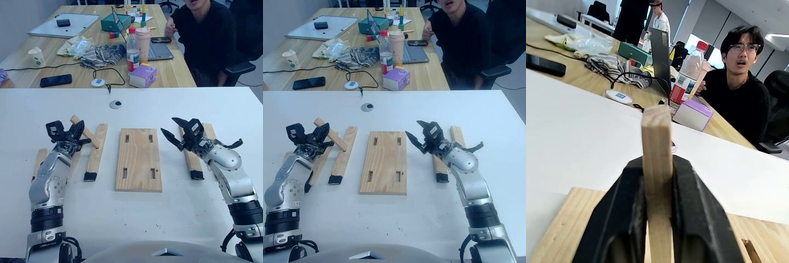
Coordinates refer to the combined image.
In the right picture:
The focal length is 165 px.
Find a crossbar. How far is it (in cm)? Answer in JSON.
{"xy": [656, 128], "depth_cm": 6.0}
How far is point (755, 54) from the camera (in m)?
0.874
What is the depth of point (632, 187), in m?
0.063
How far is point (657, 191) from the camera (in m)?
0.069
